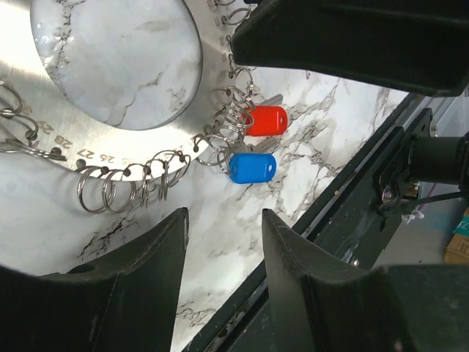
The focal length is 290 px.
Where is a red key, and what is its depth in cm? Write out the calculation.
Pixel: (271, 119)
Edge pixels: (267, 105), (267, 136)
Size in pixels = 136 − 105 = 31 px
Physical size ≈ 2.2 cm
Distance from the camera = focal length × physical size ÷ size in pixels = 290 × 2.2 ÷ 31 = 20.6 cm
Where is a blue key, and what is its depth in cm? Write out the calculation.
Pixel: (250, 168)
Edge pixels: (252, 153), (252, 182)
Size in pixels = 182 − 153 = 29 px
Physical size ≈ 2.1 cm
Distance from the camera = focal length × physical size ÷ size in pixels = 290 × 2.1 ÷ 29 = 21.0 cm
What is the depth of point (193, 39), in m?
0.172
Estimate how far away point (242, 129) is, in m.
0.202
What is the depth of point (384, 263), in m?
0.400
